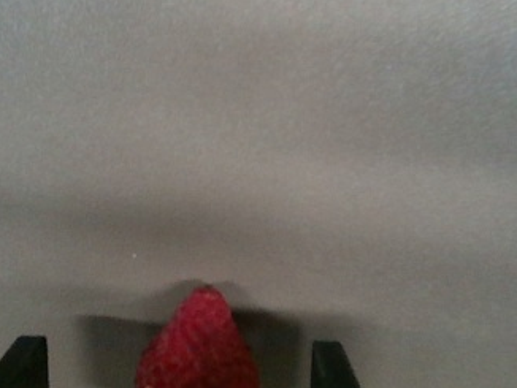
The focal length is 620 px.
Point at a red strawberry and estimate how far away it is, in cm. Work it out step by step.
Position in the image: (197, 377)
Endpoints: (144, 352), (258, 382)
Apparent size = sqrt((258 - 144)^2 + (382 - 352)^2) = 118 px
Physical size ≈ 2.8 cm
Distance = focal length * physical size / apparent size = 620 * 2.8 / 118 = 14.7 cm
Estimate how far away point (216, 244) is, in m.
0.15
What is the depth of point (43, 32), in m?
0.14
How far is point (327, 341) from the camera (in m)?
0.15
